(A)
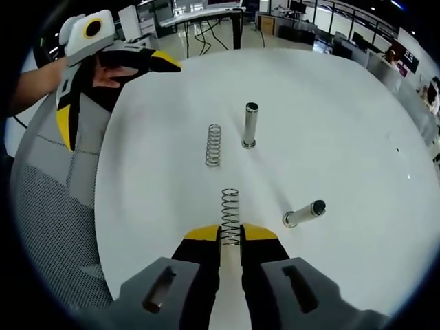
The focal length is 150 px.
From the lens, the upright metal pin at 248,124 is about 14 centimeters away.
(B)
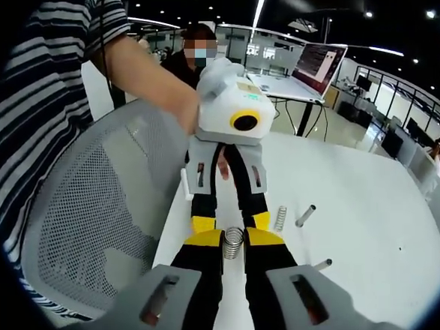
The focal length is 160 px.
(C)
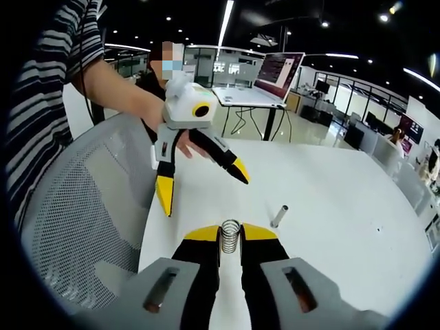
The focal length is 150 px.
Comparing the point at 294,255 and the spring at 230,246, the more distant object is the point at 294,255.
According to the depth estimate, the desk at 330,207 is 29 centimeters from the camera.
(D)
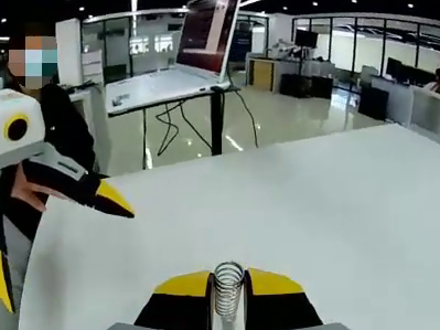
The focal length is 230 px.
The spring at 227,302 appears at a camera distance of 12 centimeters.
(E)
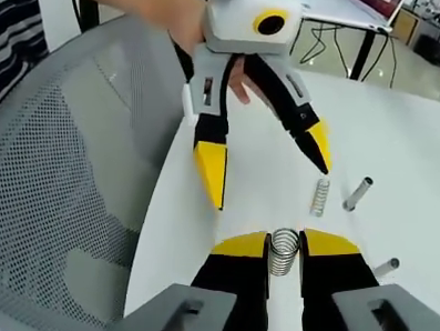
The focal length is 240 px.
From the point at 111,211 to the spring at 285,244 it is 20 centimeters.
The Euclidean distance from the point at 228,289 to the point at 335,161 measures 30 centimeters.
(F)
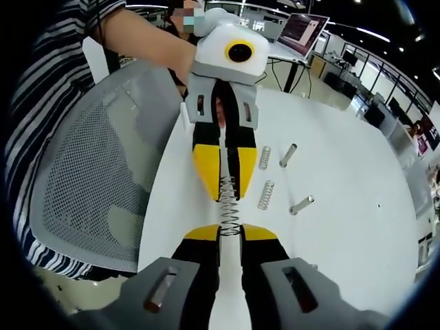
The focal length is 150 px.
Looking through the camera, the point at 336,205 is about 23 centimeters away.
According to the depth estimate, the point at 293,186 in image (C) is 36 centimeters from the camera.
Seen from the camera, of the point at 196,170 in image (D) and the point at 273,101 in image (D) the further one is the point at 273,101 in image (D).
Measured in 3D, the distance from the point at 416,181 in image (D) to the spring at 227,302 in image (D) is 53 centimeters.
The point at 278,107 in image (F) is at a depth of 42 centimeters.
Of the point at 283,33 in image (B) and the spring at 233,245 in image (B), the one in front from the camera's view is the spring at 233,245 in image (B).
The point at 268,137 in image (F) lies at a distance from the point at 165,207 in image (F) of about 26 centimeters.
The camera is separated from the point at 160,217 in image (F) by 20 centimeters.
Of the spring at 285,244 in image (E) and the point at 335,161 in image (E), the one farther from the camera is the point at 335,161 in image (E).
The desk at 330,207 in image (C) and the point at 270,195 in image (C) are 17 centimeters apart.
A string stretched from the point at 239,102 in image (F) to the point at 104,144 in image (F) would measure 21 centimeters.
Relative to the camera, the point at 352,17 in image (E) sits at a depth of 41 centimeters.
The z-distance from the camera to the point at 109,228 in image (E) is 24 centimeters.
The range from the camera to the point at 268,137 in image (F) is 33 centimeters.
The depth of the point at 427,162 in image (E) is 31 centimeters.
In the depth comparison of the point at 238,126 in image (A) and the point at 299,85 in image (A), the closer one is the point at 238,126 in image (A).
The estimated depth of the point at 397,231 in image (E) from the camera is 23 centimeters.
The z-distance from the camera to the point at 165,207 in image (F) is 21 centimeters.
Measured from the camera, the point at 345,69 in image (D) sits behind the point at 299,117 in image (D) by 99 centimeters.
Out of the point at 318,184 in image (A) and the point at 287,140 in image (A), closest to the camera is the point at 318,184 in image (A).
